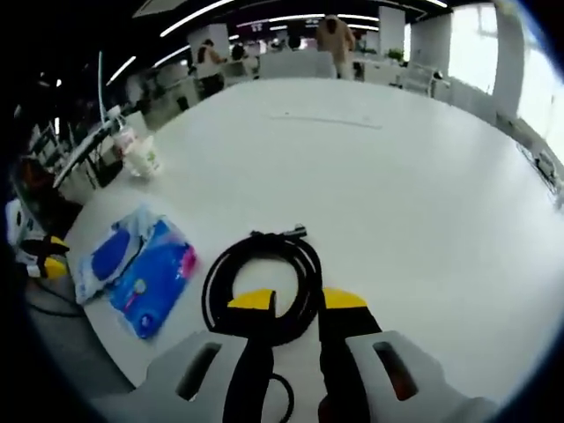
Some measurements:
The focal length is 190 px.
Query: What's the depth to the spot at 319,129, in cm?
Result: approx. 35.3 cm
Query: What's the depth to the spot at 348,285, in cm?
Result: approx. 15.3 cm
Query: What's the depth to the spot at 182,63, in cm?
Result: approx. 272.8 cm
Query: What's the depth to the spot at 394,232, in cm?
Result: approx. 18.4 cm
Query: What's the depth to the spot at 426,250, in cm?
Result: approx. 16.2 cm
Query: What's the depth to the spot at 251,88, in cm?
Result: approx. 72.2 cm
